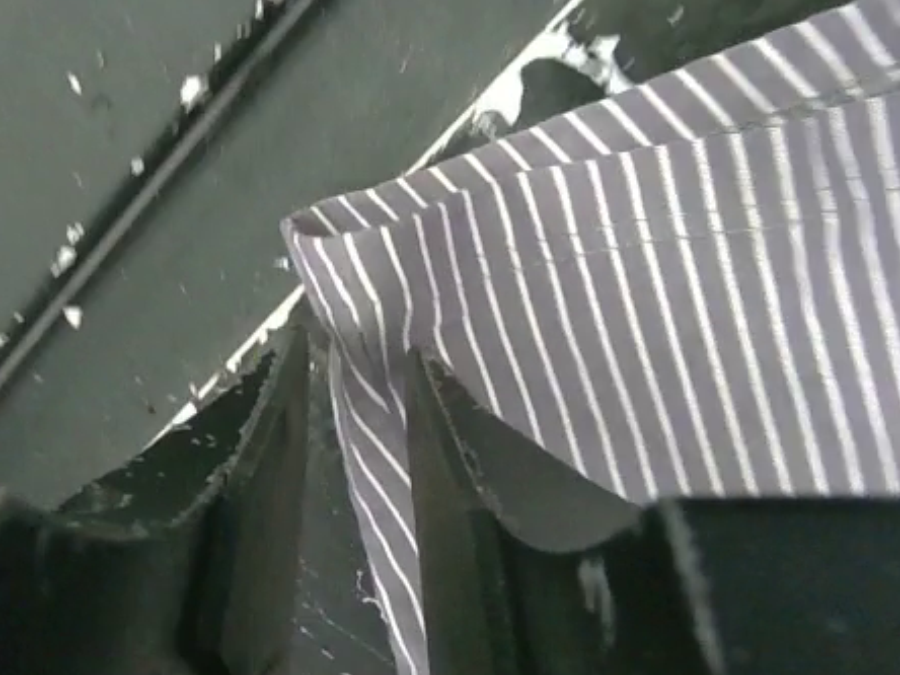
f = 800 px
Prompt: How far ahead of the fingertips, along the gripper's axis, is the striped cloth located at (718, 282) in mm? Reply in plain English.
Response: Along where the gripper points, the separation between its tips and the striped cloth is 9 millimeters.

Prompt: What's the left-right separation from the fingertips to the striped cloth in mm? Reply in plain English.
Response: Centering the tool tip on the striped cloth calls for a sideways translation of 68 millimeters right.

